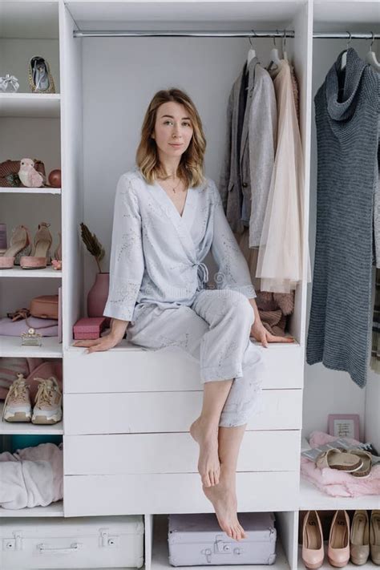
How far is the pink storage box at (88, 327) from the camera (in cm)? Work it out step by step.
Opposite edges: (73, 328), (106, 327)
Actual span across the view ≈ 11.7 cm
Span in the image = √((106 − 73)² + (328 − 327)²) = 33 px
Focal length ≈ 690 px
Depth = focal length × actual span ÷ span in the image = 690 × 11.7 ÷ 33 = 244.6 cm
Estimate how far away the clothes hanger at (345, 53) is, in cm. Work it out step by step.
Opposite edges: (349, 32), (343, 68)
Actual span across the view ≈ 12.6 cm
Span in the image = √((349 − 343)² + (68 − 32)²) = 36 px
Depth = focal length × actual span ÷ span in the image = 690 × 12.6 ÷ 36 = 241.5 cm
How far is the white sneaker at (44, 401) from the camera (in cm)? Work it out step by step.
Opposite edges: (49, 377), (49, 425)
Actual span across the view ≈ 17.1 cm
Span in the image = 425 − 377 = 48 px
Depth = focal length × actual span ÷ span in the image = 690 × 17.1 ÷ 48 = 245.8 cm
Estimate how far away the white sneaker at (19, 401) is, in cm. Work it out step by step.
Opposite edges: (18, 374), (18, 422)
Actual span across the view ≈ 17.1 cm
Span in the image = 422 − 374 = 48 px
Depth = focal length × actual span ÷ span in the image = 690 × 17.1 ÷ 48 = 245.8 cm
